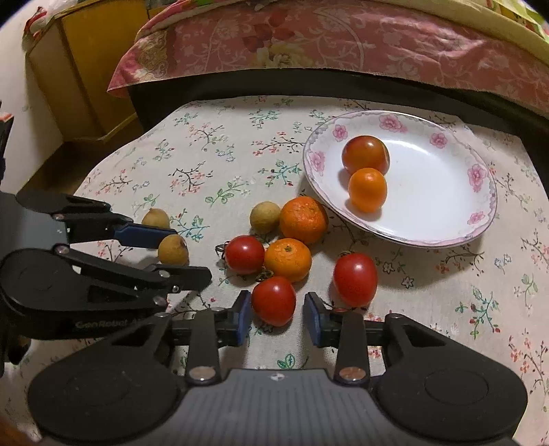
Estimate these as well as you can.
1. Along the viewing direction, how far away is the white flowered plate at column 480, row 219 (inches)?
5.8
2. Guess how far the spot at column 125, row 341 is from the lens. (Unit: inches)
2.6
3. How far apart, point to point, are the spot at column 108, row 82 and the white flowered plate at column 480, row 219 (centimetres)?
99.3
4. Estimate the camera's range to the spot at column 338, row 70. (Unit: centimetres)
28.3
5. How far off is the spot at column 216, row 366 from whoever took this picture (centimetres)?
5.9
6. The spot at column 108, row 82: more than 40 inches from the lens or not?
No
